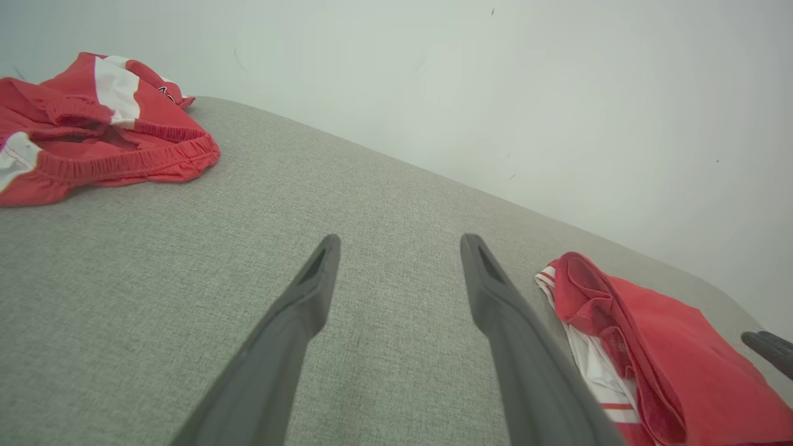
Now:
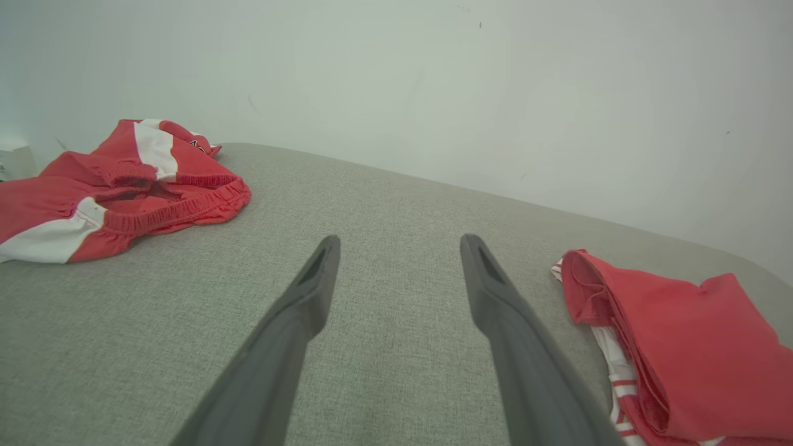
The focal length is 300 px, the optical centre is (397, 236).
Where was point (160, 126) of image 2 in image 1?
[126, 65]
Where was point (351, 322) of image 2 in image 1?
hidden
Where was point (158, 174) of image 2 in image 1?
[114, 118]
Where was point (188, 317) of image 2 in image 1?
[122, 287]
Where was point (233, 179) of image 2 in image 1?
[200, 135]
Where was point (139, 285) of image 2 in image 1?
[69, 243]
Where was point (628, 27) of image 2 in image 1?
[641, 39]
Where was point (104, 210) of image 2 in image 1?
[38, 150]
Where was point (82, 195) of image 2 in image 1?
[16, 129]
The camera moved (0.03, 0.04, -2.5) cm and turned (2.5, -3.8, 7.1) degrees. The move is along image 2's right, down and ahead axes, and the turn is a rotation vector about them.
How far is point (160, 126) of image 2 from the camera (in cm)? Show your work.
In image 1: (126, 65)
Lens distortion: too large to triangulate
Estimated depth ≈ 35.8 cm
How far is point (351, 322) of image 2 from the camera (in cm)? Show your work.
In image 1: hidden, so can't triangulate
Estimated depth ≈ 22.1 cm
